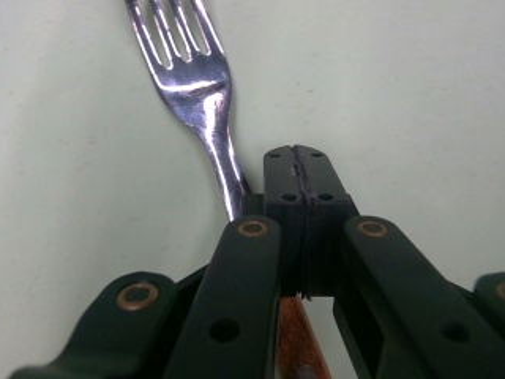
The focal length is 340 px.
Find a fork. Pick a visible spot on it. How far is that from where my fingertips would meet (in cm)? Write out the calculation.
Where the fingertips would meet: at (299, 195), depth ≈ 11.2 cm
Fork: at (187, 71), depth ≈ 11.2 cm
Ahead = object depth - fingertip depth = 11.2 - 11.2 = 0.0 cm
Right of the fingertips ≈ -3.7 cm
Down from the fingertips ≈ -4.1 cm
Distance = √(ahead² + right² + down²) = √(0.0² + (-3.7)² + (-4.1)²) = 5.5 cm
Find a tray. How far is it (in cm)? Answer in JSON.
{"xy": [445, 95], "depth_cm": 12.0}
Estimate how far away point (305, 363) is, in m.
0.10
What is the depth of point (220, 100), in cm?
11.3
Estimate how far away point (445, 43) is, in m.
0.12
